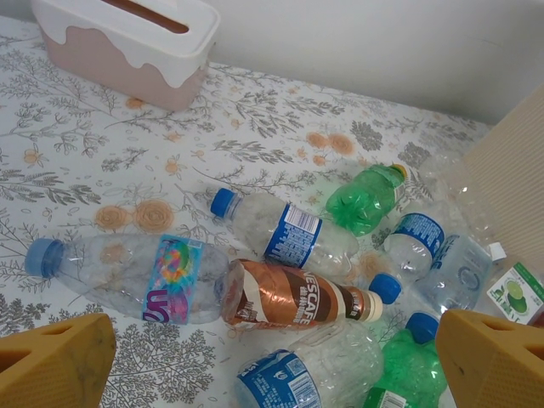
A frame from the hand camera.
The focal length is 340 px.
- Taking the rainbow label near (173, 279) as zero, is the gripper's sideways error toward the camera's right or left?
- right
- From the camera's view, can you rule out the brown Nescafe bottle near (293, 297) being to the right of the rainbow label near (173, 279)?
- no
